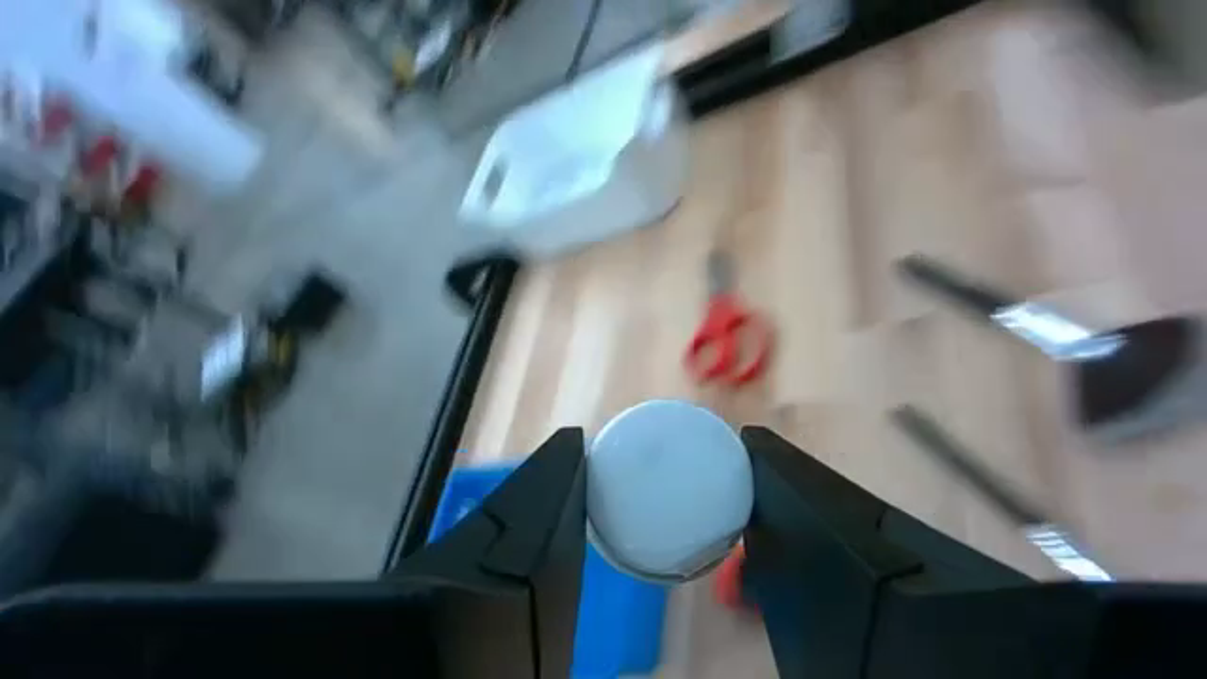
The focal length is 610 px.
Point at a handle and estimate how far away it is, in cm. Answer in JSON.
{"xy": [977, 298], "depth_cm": 32.3}
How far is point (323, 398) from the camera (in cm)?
262.4
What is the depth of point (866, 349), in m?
0.351
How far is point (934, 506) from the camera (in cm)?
28.6
